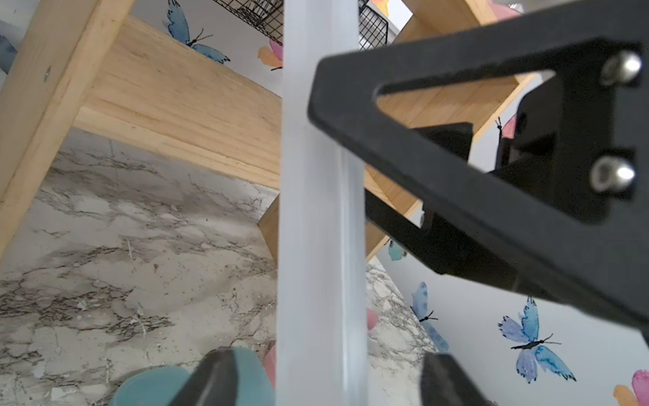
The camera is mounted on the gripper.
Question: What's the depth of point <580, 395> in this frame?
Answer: 69.3 cm or so.

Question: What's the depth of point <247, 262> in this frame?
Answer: 57.3 cm or so.

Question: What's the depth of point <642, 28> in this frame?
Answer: 7.0 cm or so.

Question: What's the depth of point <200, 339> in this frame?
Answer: 43.1 cm or so.

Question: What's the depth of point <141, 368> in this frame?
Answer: 37.0 cm or so.

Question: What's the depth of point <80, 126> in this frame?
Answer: 21.4 cm or so.

